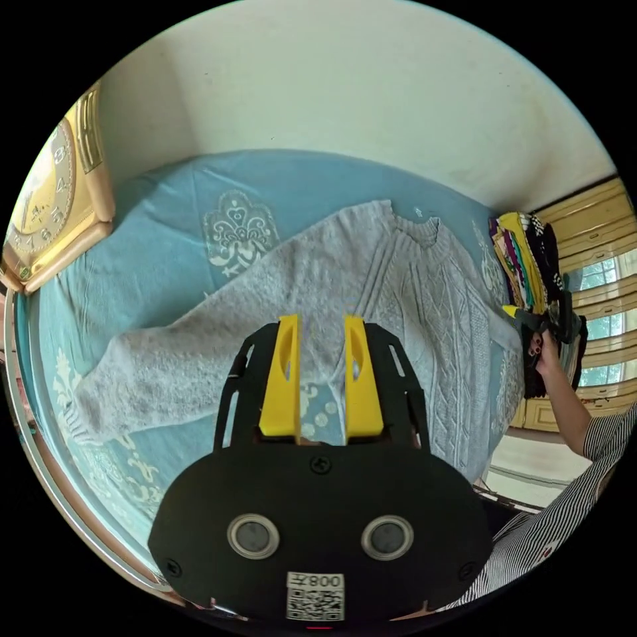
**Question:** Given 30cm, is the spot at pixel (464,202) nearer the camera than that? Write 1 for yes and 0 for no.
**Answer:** 0

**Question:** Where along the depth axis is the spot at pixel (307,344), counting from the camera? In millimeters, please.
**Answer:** 213mm.

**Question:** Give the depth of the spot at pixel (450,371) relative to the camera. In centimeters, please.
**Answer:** 28.5cm.

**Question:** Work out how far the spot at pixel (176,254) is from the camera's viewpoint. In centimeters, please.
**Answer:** 17.1cm.

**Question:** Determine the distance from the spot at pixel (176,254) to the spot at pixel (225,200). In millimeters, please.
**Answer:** 95mm.

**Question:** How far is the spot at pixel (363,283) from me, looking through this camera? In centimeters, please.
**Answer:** 23.5cm.

